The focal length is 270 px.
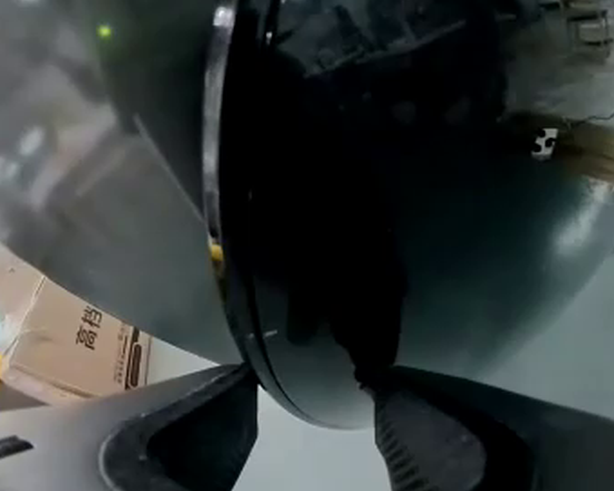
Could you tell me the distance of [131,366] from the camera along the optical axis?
900 millimetres

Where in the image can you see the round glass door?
(460, 111)

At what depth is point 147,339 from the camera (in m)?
1.038

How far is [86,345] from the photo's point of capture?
0.767 metres

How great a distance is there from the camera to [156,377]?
36.05 inches

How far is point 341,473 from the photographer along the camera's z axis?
0.500 m

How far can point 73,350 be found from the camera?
2.337 ft

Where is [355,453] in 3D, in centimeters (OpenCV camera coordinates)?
(10.4, 45.9, 51.8)

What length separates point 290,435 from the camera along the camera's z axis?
60.4 cm

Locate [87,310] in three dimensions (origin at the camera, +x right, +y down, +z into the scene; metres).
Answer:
(-0.786, 0.238, 0.831)

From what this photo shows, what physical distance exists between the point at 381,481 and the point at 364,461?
55 millimetres

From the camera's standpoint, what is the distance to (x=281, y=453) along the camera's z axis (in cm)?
58.1
